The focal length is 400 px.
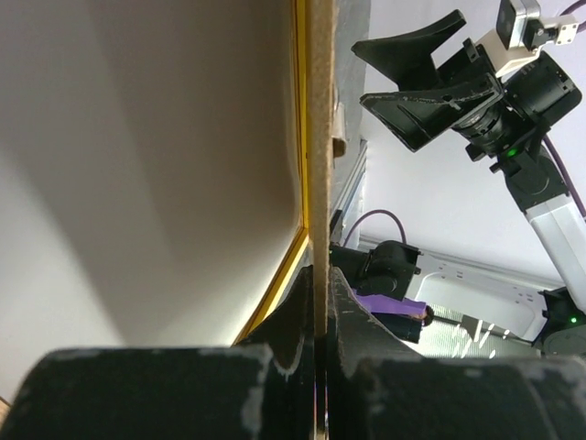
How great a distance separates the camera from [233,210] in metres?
0.314

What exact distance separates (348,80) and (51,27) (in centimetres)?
47.1

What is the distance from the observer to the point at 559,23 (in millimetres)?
337

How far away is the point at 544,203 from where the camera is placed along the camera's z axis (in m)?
0.452

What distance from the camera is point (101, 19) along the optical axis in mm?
169

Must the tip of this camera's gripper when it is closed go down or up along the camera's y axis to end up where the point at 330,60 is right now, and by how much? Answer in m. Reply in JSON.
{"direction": "up", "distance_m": 0.044}

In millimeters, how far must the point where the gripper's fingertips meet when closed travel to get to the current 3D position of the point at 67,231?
111

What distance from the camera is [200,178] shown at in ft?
0.854

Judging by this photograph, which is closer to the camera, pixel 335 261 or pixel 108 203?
pixel 108 203

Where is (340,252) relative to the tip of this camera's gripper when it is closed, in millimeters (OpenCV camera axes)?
(65, 33, 481)

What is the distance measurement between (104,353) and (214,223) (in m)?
0.258

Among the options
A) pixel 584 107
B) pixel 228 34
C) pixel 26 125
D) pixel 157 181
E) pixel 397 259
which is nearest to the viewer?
pixel 26 125

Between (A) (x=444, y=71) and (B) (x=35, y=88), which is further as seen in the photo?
(A) (x=444, y=71)

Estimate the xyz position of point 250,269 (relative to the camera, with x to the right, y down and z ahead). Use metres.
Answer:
(-0.038, 0.045, 0.371)

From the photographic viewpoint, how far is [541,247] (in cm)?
83.2

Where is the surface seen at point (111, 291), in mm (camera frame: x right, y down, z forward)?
(-91, 36, 208)

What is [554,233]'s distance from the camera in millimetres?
466

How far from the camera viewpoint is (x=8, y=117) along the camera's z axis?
0.144 metres

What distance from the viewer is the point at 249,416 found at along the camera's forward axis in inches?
1.24

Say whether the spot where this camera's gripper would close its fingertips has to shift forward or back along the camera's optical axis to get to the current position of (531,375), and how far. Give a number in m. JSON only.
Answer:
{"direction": "back", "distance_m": 0.118}

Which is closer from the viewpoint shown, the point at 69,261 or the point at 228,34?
the point at 69,261

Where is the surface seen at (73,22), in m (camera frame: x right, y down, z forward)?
(-0.083, -0.075, 0.158)

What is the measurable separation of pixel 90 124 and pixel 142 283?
0.309 feet

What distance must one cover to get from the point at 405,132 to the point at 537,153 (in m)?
0.171

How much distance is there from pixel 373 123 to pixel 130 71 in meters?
0.663

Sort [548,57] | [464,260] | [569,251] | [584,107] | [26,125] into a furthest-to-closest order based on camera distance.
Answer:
[464,260], [584,107], [569,251], [548,57], [26,125]

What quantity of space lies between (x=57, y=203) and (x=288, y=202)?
0.899ft
